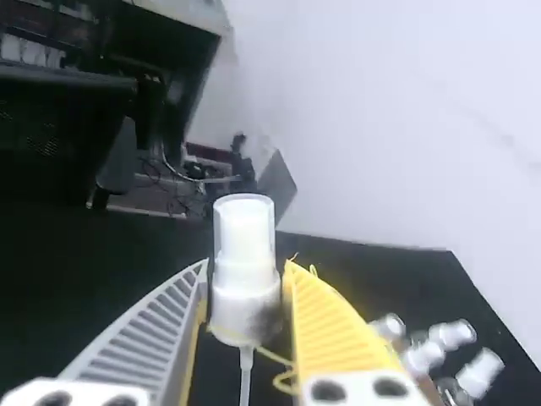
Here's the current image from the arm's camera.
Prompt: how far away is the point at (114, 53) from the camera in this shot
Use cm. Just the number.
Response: 162.7

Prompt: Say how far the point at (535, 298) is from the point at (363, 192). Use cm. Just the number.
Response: 46.8

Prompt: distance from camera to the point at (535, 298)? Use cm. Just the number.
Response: 63.3

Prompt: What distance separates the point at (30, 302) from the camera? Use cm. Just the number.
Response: 39.1

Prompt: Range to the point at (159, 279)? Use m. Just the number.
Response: 0.469

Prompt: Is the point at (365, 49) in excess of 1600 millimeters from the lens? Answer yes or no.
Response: No

